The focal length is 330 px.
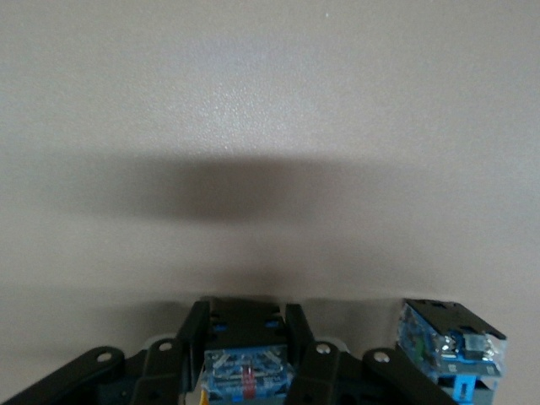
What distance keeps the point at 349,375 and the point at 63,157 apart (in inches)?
5.87

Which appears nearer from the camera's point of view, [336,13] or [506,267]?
[336,13]

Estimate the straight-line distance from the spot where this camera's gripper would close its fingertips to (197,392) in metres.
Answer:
0.046

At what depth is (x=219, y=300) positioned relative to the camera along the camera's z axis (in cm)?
16.1

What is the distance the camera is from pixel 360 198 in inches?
6.14

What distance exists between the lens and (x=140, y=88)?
14.4 centimetres

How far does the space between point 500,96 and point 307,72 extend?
3.61 inches

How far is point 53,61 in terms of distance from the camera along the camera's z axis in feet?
0.462

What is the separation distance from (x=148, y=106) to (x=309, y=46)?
3.00 inches

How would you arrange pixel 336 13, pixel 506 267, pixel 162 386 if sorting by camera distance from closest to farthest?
pixel 162 386, pixel 336 13, pixel 506 267

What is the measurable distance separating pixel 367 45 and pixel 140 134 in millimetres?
110

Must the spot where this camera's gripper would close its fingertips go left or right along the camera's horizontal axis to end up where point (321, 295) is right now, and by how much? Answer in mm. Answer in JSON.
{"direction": "right", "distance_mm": 35}

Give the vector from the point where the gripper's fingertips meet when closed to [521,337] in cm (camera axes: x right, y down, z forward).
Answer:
(14.2, 1.1, 0.7)

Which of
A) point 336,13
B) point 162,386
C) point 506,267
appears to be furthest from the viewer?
point 506,267

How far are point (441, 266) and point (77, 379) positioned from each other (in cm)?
16.0

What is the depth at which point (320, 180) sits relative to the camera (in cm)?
15.4

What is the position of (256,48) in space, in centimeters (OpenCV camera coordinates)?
(-0.7, -6.9, 14.3)

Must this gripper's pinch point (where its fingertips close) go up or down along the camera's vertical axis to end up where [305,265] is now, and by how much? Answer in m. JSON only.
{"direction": "up", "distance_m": 0.030}

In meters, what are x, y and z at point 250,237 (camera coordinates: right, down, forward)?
(-0.011, 0.016, 0.157)

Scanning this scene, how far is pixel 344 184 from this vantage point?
0.507 ft

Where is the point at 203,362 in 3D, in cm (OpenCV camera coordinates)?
(-2.9, 6.7, 13.7)

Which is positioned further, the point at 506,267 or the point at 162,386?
the point at 506,267

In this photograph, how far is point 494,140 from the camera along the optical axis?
0.506 feet

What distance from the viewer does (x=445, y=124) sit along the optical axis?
152mm

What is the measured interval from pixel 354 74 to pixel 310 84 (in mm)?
21

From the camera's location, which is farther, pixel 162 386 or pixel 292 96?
pixel 292 96

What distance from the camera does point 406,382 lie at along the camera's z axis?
97mm
